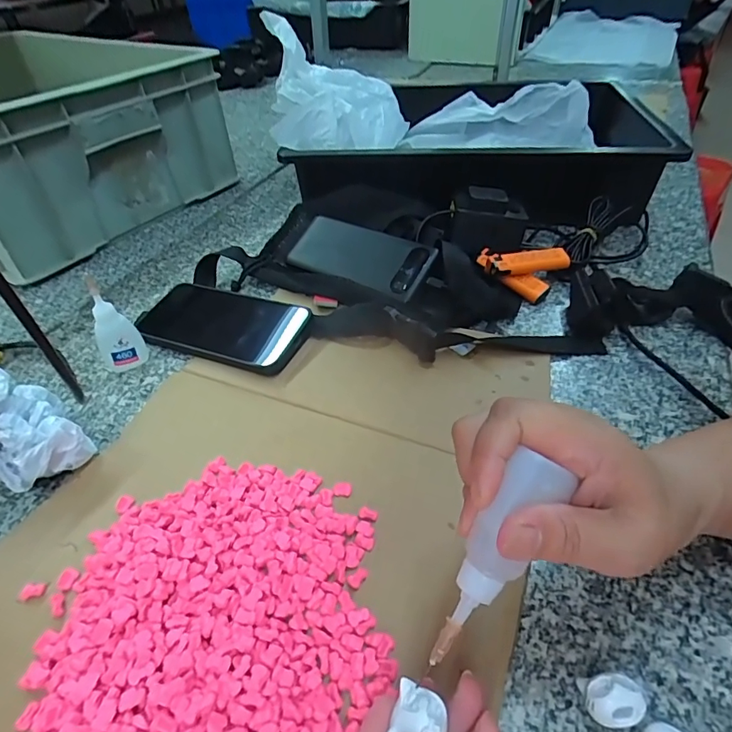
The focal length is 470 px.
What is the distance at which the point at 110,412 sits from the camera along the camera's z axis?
38.8 centimetres

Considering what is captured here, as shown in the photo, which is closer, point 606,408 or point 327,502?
point 327,502

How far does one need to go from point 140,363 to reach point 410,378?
9.67 inches

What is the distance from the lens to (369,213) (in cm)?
57.4

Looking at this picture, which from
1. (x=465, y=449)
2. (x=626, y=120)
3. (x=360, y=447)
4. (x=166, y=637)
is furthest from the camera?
(x=626, y=120)

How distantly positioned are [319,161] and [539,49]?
1.174 meters

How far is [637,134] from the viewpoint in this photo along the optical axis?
70.7 cm

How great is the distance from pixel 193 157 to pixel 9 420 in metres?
0.457

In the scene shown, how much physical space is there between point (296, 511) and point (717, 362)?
14.43 inches

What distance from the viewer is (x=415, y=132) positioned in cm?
75.3

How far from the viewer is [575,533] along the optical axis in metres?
0.172

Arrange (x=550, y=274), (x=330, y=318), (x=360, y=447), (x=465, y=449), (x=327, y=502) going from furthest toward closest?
(x=550, y=274) > (x=330, y=318) > (x=360, y=447) > (x=327, y=502) > (x=465, y=449)

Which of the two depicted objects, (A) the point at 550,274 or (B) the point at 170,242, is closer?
(A) the point at 550,274

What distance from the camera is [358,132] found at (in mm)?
615

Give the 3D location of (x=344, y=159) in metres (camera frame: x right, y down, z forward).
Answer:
(-0.024, -0.233, 0.532)

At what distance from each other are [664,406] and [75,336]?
530 millimetres

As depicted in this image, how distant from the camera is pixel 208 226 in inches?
24.51

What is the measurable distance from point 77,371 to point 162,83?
0.369 meters

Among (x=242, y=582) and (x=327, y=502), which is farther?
(x=327, y=502)

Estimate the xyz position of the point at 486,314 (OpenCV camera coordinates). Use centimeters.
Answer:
(11.5, -4.9, 44.8)

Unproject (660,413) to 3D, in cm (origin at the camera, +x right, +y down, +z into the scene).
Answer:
(22.6, 3.6, 36.1)

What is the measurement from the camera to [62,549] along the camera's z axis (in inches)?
11.41

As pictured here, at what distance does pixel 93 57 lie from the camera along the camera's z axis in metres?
0.761
